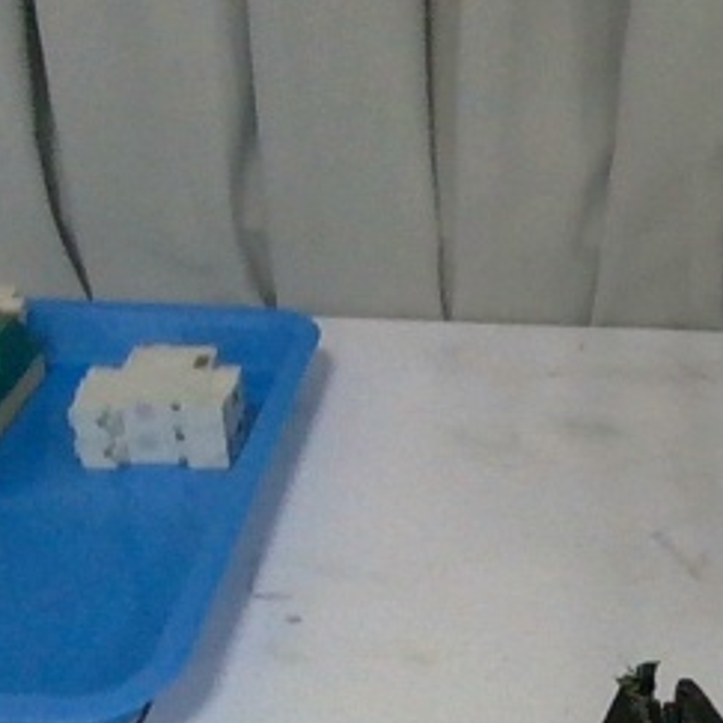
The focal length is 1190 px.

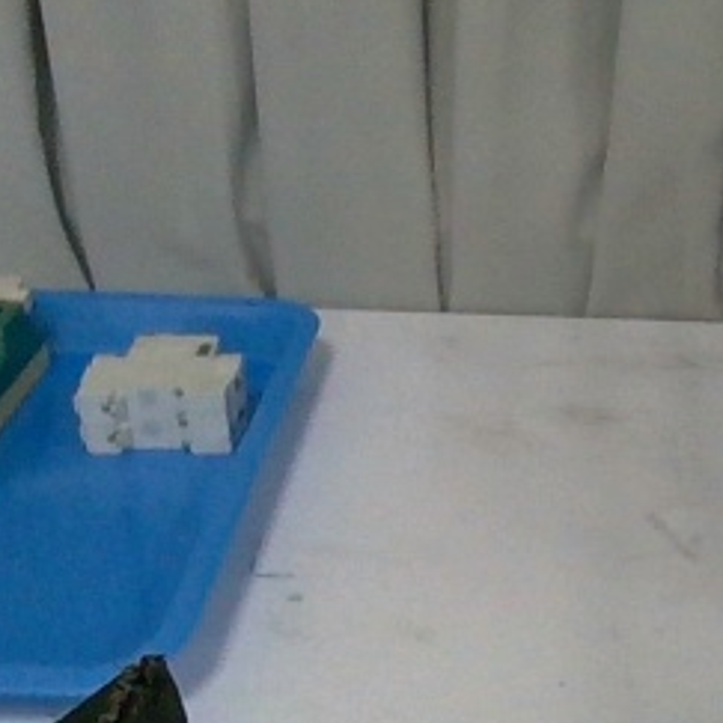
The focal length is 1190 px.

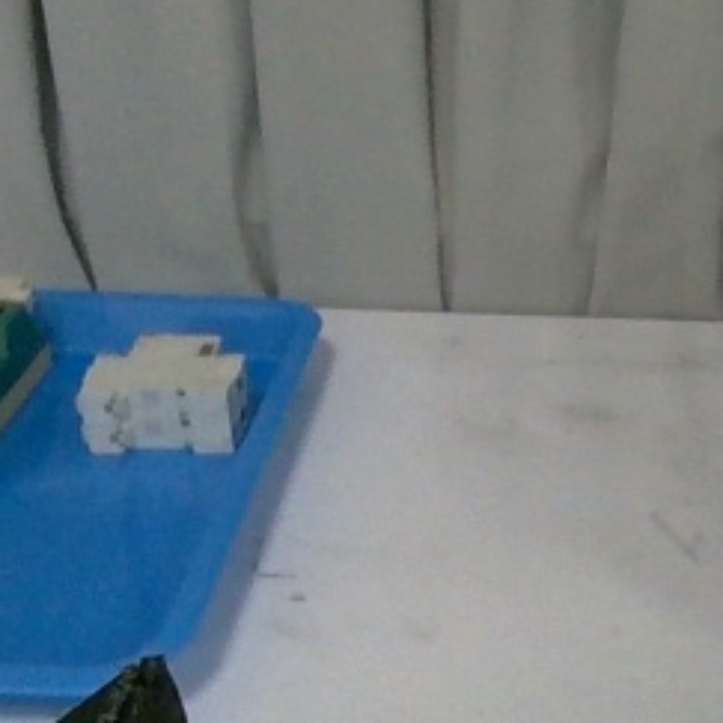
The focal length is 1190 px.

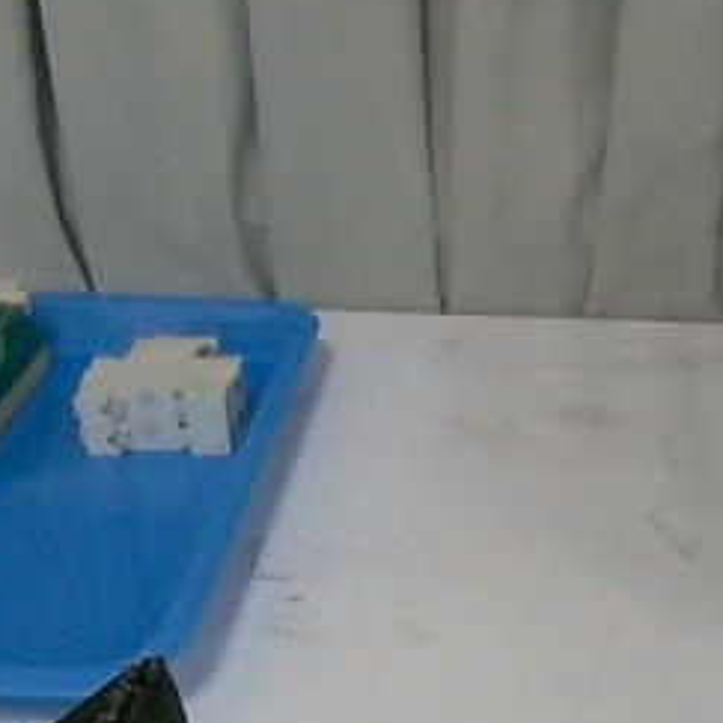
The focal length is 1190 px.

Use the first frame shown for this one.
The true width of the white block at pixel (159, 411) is 8 centimetres.
